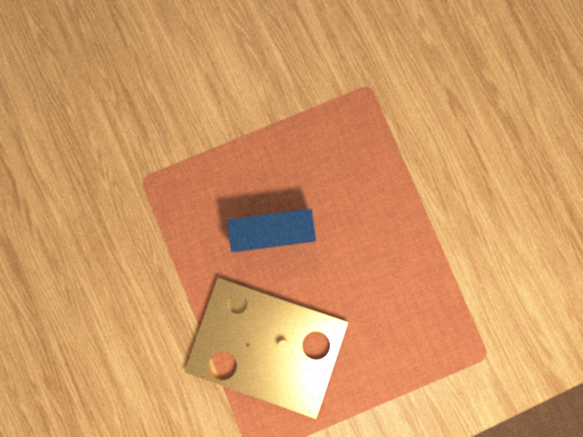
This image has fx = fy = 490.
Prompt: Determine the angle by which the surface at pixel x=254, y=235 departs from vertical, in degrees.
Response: 90°

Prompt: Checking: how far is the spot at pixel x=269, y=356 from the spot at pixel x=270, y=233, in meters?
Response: 0.155 m

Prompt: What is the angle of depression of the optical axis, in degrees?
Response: 86°

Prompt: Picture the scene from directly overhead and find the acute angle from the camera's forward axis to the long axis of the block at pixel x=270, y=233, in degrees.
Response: 82°

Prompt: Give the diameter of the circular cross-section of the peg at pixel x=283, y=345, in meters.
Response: 0.013 m

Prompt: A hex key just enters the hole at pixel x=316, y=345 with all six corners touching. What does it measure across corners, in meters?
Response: 0.036 m

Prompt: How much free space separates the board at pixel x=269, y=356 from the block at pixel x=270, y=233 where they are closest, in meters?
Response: 0.036 m

